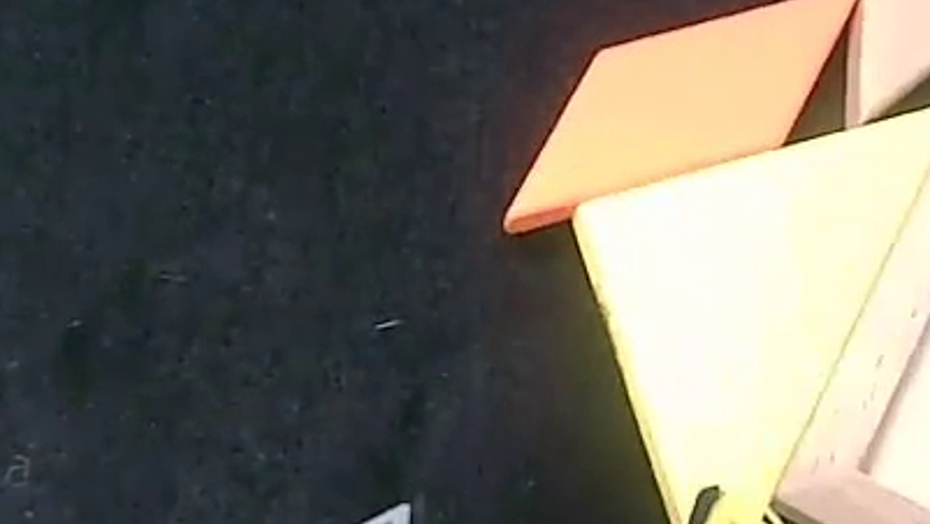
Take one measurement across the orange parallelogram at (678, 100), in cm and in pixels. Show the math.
Actual size ≈ 2.5 cm
Edges: (657, 35), (701, 167)
Apparent size = √((701 - 657)² + (167 - 35)²) = 139 px
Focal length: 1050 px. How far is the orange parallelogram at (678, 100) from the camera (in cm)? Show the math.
Distance from the camera = focal length · actual size / apparent size = 1050 · 2.5 / 139 = 18.9 cm
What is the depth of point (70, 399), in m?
0.172
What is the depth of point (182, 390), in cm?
17.3
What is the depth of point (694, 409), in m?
0.170
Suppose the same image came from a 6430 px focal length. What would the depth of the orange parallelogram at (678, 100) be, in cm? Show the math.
Distance from the camera = focal length · actual size / apparent size = 6430 · 2.5 / 139 = 115.6 cm
